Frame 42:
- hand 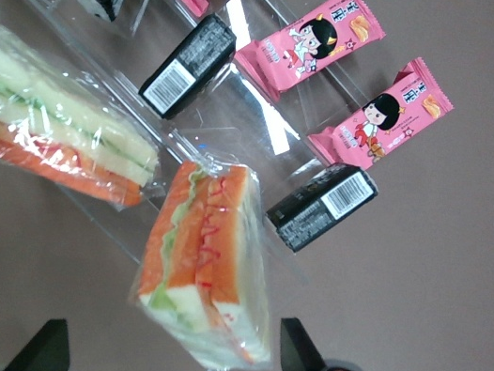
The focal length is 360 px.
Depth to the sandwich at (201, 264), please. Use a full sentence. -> The estimated depth of the sandwich at (201, 264) from the camera is 15.6 cm.
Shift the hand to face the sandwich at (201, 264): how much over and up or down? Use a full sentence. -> The alignment correction needed for the sandwich at (201, 264) in the tool frame is 1.0 cm right and 2.4 cm up.
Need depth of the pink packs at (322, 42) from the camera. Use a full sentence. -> The camera is separated from the pink packs at (322, 42) by 30.8 cm.
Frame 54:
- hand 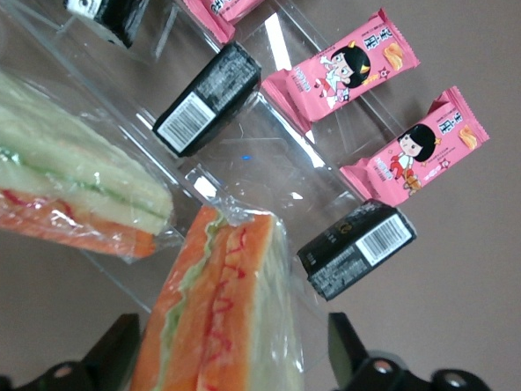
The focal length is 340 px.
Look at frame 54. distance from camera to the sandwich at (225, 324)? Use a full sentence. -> Along the camera's viewing axis, the sandwich at (225, 324) is 12.8 cm out.
